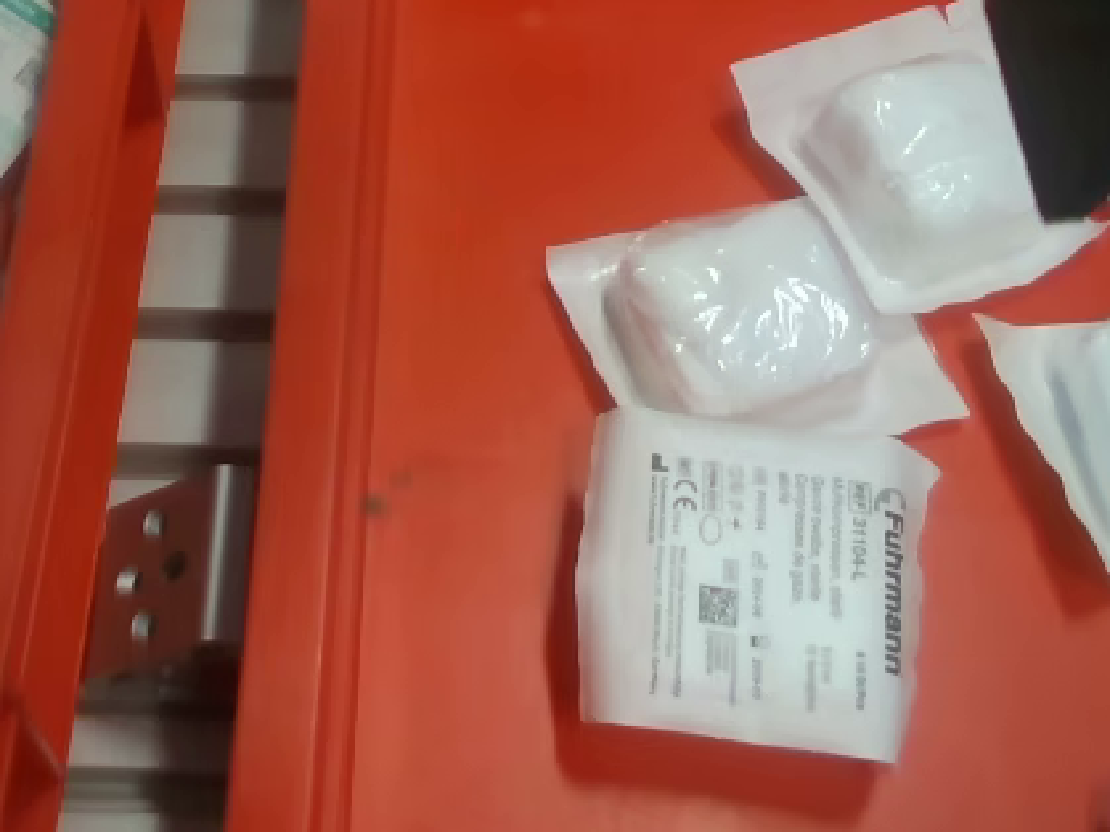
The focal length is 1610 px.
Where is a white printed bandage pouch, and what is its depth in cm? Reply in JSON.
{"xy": [748, 586], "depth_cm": 35.3}
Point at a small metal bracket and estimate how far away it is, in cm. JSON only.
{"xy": [178, 544], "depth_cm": 36.1}
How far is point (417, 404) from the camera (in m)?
0.410
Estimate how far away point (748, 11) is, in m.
0.474
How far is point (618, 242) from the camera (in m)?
0.423
